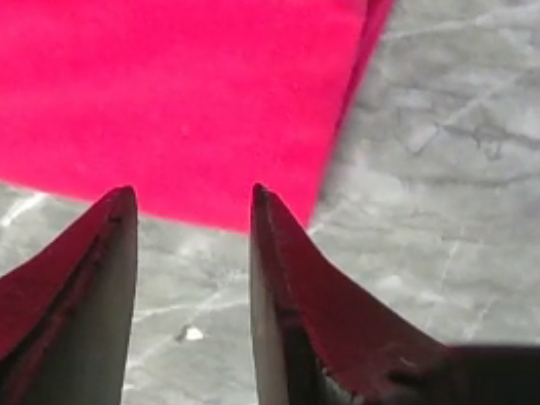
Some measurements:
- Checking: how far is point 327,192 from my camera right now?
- From where the picture was taken, point 327,192 is about 25.1 cm away.
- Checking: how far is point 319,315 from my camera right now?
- From where the picture was taken, point 319,315 is about 9.0 cm away.
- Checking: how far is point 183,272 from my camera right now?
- From where the picture was taken, point 183,272 is about 28.6 cm away.
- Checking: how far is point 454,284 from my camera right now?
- From where the picture was taken, point 454,284 is about 27.5 cm away.
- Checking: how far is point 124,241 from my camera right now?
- From where the picture was taken, point 124,241 is about 12.9 cm away.
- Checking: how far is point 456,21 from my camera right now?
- From where the picture was taken, point 456,21 is about 20.4 cm away.
